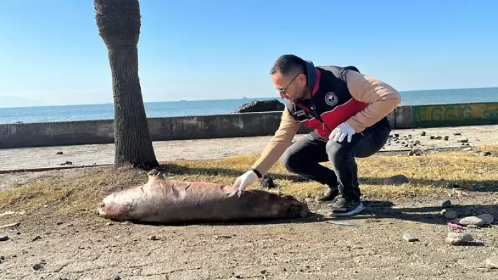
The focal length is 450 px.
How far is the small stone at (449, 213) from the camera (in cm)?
403.5
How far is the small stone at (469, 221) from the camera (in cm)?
375.6
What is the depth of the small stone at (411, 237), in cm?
340.7
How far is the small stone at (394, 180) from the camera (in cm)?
563.3
